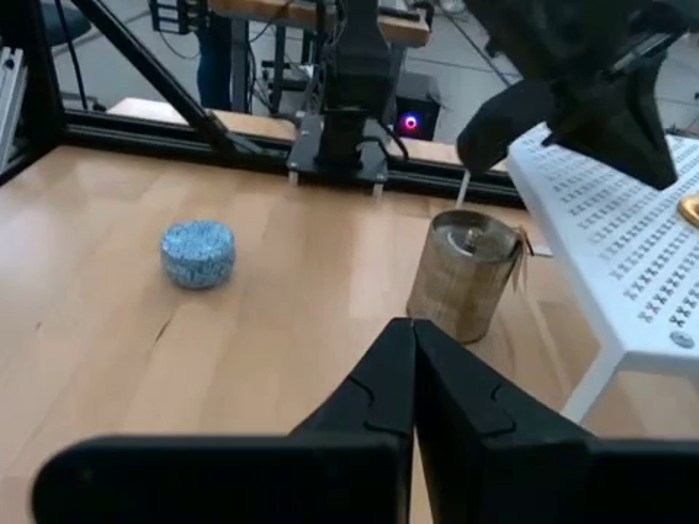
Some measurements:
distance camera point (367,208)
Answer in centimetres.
Maybe 56.5 cm.
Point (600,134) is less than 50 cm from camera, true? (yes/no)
Yes.
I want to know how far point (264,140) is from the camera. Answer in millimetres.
Depth: 642 mm.
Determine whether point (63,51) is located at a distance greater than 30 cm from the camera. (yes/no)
Yes.
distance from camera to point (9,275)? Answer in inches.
Looks like 15.8 in.
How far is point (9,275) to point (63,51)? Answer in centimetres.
Straight line: 33.4 cm.
